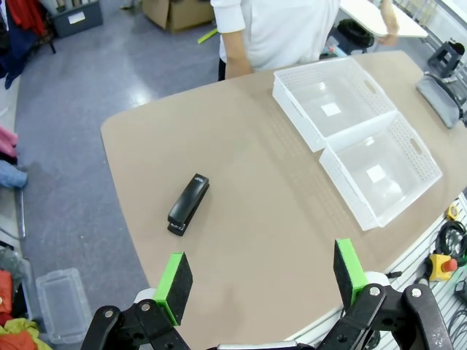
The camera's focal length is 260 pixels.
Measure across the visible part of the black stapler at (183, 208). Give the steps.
Actual size ~ 12.1 cm
Edge pixels: (171, 232), (201, 175)
Size in pixels = sqrt((201 - 171)**2 + (232 - 175)**2) = 64 px
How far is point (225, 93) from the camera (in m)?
0.648
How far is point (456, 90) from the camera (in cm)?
228.8
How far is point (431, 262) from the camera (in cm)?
62.8
